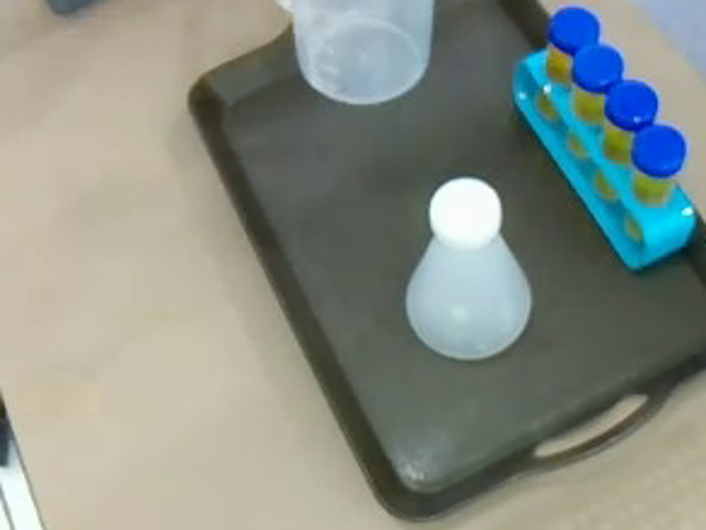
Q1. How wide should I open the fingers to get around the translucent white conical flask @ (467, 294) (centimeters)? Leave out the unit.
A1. 6.4

